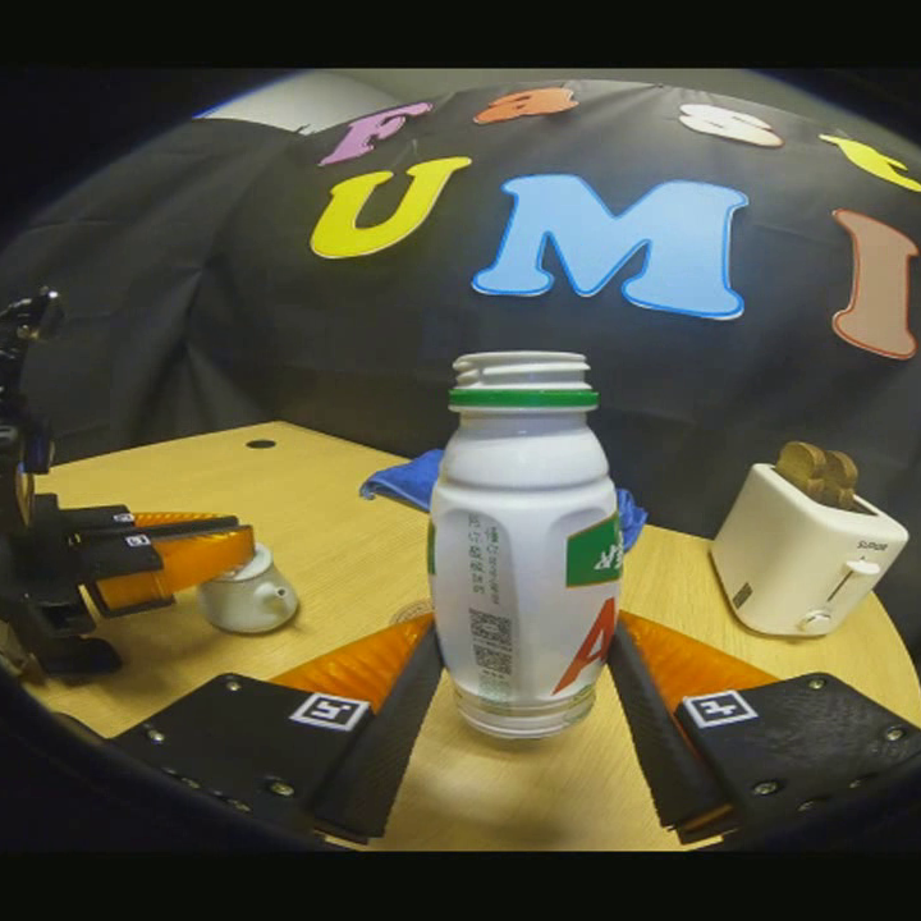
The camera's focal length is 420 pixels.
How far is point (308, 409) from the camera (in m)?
0.736
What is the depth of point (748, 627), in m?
0.308
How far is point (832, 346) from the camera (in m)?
0.371
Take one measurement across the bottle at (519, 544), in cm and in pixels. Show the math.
Actual span ≈ 5.2 cm
Edges: (429, 544), (622, 544)
Span in pixels = 622 − 429 = 193 px
